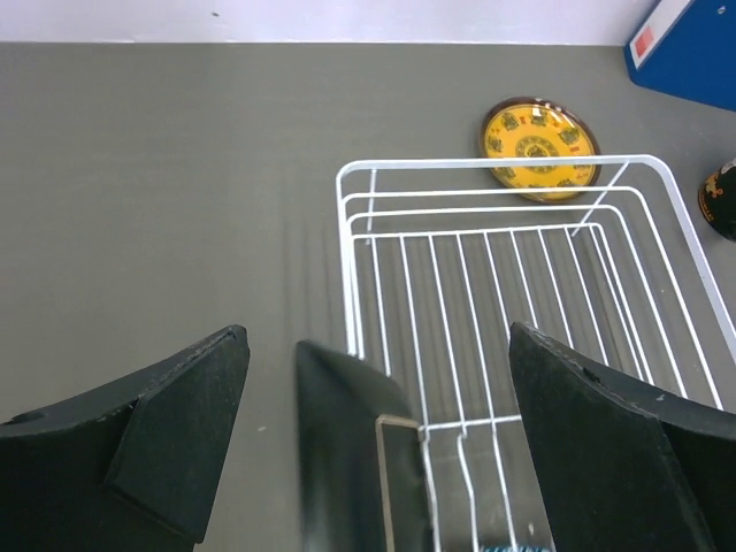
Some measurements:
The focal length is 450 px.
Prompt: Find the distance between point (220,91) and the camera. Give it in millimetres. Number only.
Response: 540

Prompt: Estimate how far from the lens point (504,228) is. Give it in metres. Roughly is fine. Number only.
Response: 0.50

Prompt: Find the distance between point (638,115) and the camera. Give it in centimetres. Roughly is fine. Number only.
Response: 60

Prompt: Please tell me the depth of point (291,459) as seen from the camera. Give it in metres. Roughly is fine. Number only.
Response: 0.39

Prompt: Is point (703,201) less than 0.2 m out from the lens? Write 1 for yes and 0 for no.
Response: 0

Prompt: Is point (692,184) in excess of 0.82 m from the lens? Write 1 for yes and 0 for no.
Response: 0

